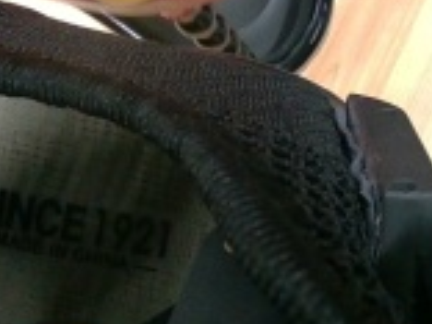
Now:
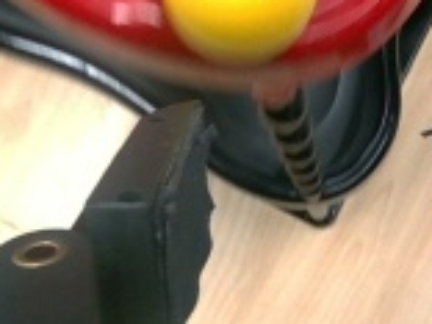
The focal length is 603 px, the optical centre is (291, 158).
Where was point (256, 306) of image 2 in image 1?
hidden
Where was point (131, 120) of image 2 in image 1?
[92, 10]
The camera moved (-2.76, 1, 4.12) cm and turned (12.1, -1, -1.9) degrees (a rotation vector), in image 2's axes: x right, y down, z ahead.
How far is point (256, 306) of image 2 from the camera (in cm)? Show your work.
Same point in image 1: hidden, so can't triangulate
Depth by eye ≈ 43.9 cm
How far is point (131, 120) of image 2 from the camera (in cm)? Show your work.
Same point in image 1: (92, 10)
Lens distortion: small
Corrected for the turn = (92, 10) rotated by (-12.1, 1, 1.9) degrees = (112, 135)
Shift in x = 112 - 131 = -19 px
Pixels from centre = 112 - 291 = -179 px
Depth = (focal length · move right - pixels from centre · move ahead) / shift = (603 · (-2.76) - (-179) · 4.12) / (-19) = (-1664.28 - (-737.48)) / (-19) = -926.8 / (-19) = 48.8 cm
